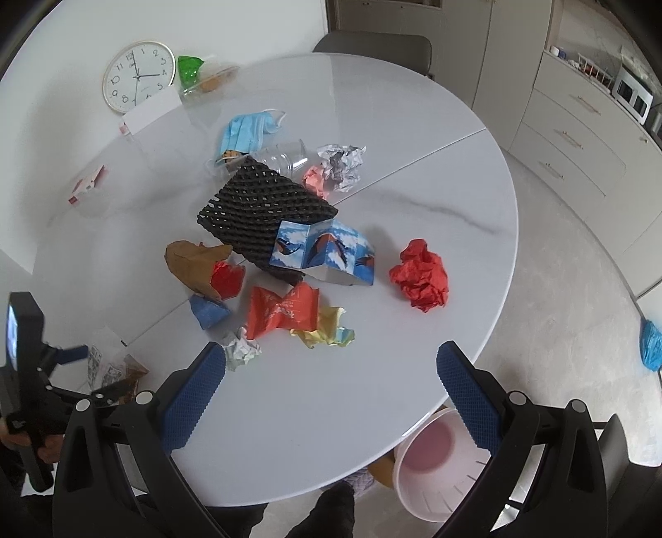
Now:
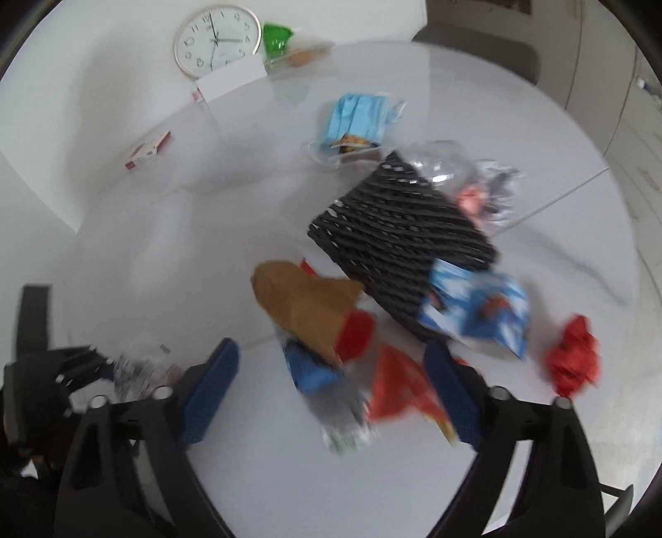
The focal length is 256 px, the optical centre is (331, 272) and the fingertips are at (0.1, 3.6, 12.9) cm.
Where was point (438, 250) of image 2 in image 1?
[284, 215]
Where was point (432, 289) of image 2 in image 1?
[279, 241]
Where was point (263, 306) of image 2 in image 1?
[174, 274]
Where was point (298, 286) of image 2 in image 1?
[190, 254]
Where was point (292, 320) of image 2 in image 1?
[189, 278]
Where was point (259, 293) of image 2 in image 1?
[169, 264]
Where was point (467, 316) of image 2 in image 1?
[305, 254]
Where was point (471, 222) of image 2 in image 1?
[310, 192]
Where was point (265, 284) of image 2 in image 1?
[171, 256]
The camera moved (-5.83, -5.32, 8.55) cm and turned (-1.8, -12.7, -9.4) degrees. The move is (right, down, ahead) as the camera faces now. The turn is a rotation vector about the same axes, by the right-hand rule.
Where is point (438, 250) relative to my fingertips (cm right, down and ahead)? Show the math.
Match in image 1: (284, 215)
Lens distortion: too large to triangulate
Depth by eye ≈ 16.9 cm
Right of the camera ≈ 7.6 cm
Down from the camera ≈ -1.6 cm
From the fingertips = (right, down, depth) − fingertips = (7.6, -1.6, 16.9) − (0.1, 3.6, 12.9) = (7.5, -5.2, 4.0) cm
Between the fingers? no
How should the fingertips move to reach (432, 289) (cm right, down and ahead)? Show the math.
Match in image 1: (279, 241)
Lens distortion: too large to triangulate
Depth by eye ≈ 16.1 cm
Right of the camera ≈ 6.8 cm
Down from the camera ≈ 1.1 cm
From the fingertips = (right, down, depth) − fingertips = (6.8, 1.1, 16.1) − (0.1, 3.6, 12.9) = (6.7, -2.5, 3.2) cm
Between the fingers? no
